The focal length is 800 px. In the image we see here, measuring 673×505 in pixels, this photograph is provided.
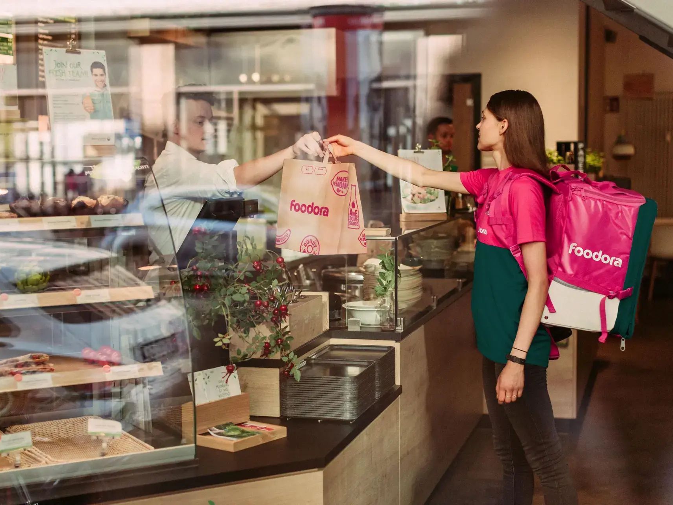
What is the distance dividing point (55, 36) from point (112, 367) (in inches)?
218

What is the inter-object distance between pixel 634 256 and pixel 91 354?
67.6 inches

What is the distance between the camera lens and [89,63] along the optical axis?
2593 mm

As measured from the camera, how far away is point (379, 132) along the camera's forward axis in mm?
9196

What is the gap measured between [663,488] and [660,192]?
8199 mm

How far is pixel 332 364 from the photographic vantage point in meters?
2.88

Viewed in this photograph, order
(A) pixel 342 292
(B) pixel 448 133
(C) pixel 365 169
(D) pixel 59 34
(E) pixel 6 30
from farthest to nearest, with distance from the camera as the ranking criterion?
(C) pixel 365 169 → (D) pixel 59 34 → (B) pixel 448 133 → (A) pixel 342 292 → (E) pixel 6 30

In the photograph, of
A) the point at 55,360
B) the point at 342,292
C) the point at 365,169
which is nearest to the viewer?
the point at 55,360

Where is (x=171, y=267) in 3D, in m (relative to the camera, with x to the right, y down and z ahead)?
(-0.47, 0.04, 2.29)

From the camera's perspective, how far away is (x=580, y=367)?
5.44 metres

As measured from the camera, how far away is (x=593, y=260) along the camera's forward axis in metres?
2.60

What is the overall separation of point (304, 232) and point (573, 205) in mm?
898

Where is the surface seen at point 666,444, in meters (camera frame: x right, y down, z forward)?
(1.95, 1.14, 4.72)

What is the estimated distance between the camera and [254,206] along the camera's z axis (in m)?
2.83

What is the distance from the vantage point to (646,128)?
11330 millimetres

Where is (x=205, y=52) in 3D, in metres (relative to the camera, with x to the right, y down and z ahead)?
(-1.66, -2.54, 10.21)

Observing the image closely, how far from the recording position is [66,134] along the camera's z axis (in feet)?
8.07

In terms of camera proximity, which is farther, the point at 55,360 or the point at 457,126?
the point at 457,126

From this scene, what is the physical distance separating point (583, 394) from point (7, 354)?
4422 mm

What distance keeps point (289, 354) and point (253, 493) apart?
21.4 inches

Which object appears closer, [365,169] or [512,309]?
[512,309]

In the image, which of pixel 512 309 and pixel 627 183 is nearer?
pixel 512 309

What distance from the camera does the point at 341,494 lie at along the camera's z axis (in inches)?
98.0
